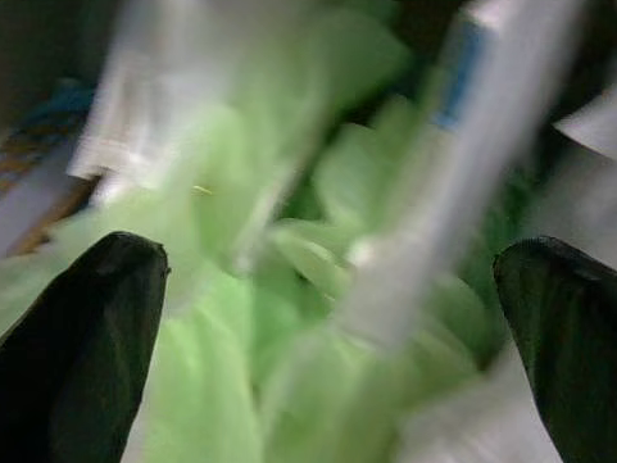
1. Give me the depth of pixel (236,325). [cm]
about 31.6 cm
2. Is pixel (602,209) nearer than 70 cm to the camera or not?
yes
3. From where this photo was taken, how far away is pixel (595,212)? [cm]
about 28.5 cm
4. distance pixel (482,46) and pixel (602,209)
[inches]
about 5.1 in
